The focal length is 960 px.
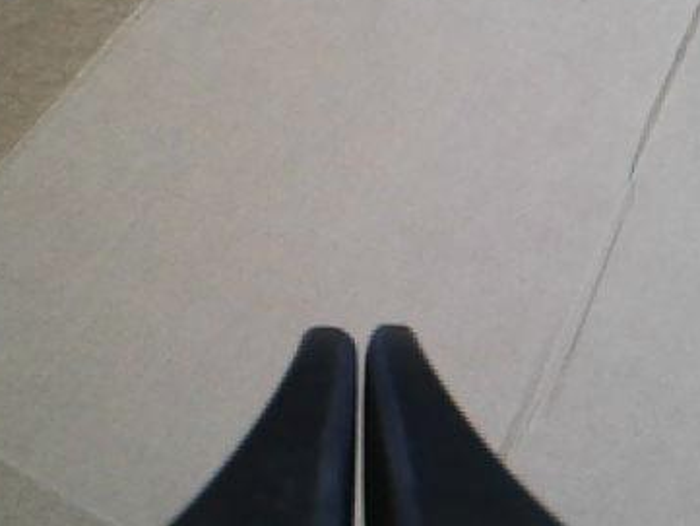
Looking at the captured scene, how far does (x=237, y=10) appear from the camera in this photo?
36.2 cm

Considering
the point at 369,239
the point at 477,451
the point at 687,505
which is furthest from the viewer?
the point at 369,239

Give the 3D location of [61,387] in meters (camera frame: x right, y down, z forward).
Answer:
(-0.084, 0.036, 0.286)

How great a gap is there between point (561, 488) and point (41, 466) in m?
0.142

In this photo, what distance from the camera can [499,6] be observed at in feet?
1.186

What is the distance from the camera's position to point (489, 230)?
0.311 meters

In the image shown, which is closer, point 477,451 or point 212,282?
point 477,451

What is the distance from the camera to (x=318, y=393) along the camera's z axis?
101mm

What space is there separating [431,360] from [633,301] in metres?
0.065

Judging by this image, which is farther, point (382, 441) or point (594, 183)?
point (594, 183)

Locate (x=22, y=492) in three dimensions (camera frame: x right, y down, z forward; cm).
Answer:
(-8.9, 6.1, 27.1)

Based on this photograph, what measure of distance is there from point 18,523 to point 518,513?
0.714 ft

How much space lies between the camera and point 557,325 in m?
0.294

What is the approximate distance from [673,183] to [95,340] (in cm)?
19.2

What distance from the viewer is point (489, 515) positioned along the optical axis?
0.081 m

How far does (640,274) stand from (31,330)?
0.615 ft

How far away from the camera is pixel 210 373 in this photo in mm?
288

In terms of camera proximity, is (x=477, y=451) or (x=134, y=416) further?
(x=134, y=416)

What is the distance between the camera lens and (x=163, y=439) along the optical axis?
0.278 meters

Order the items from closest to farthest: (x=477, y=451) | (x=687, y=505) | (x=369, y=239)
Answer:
(x=477, y=451), (x=687, y=505), (x=369, y=239)

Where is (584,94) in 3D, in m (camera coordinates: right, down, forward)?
(0.084, -0.060, 0.339)

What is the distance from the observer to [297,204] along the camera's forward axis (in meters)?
0.317

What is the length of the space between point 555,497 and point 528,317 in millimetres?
53
